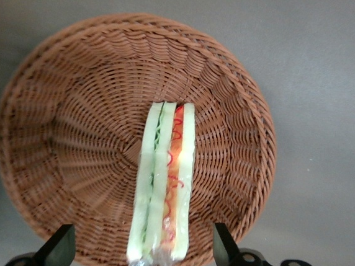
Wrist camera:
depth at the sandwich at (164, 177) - 21.5 centimetres
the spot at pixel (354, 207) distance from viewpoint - 31.1 centimetres
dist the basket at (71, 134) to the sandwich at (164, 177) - 14.0 centimetres
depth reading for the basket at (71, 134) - 28.6 centimetres
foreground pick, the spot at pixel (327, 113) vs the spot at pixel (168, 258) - The spot at pixel (168, 258)
